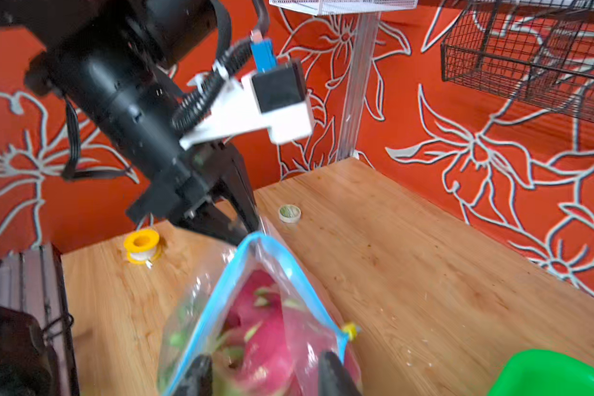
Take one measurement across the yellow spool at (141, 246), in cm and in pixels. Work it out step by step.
Real span ~ 5.4 cm
Edges: (126, 250), (159, 243)
Span in pixels = sqrt((159 - 126)**2 + (250 - 243)**2) = 34 px
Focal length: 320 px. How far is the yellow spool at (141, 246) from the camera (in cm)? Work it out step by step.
Distance = focal length * real span / span in pixels = 320 * 5.4 / 34 = 50.8 cm
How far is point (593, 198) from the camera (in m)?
0.519
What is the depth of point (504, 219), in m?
0.635
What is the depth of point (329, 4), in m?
0.495
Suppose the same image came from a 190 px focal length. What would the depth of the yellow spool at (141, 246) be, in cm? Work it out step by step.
Distance = focal length * real span / span in pixels = 190 * 5.4 / 34 = 30.2 cm
